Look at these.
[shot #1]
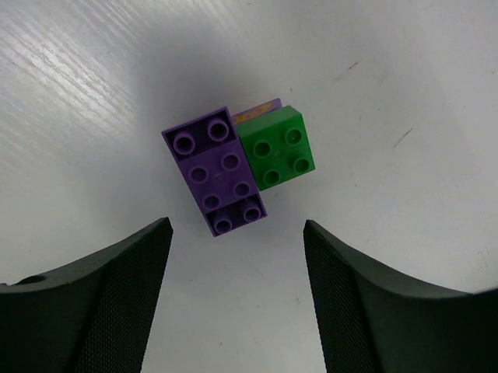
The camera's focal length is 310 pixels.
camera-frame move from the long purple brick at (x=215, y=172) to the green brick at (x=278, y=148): 3 cm to the right, 1 cm up and 0 cm forward
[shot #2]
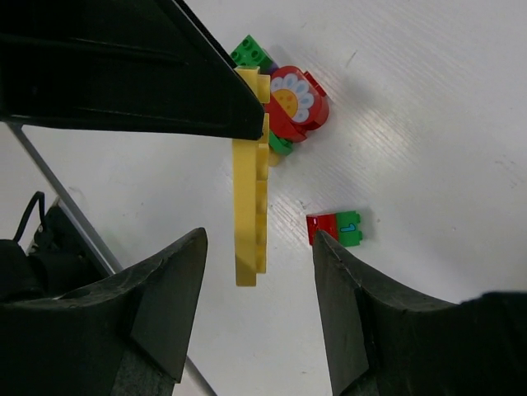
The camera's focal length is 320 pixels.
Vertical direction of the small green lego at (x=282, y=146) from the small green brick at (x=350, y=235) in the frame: up
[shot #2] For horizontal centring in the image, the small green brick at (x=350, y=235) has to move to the left.
